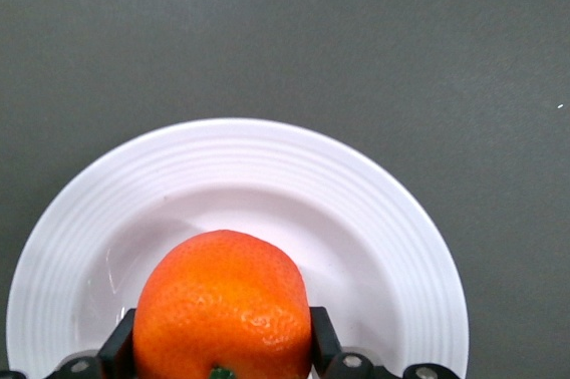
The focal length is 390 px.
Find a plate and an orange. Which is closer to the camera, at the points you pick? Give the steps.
Plate: at (230, 161), depth ≈ 18.0 cm
Orange: at (222, 327), depth ≈ 11.9 cm
Compare the depths: 11.9 < 18.0
Closer: orange
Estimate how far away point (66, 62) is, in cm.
20.2
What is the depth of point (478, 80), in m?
0.199
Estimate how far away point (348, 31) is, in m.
0.197
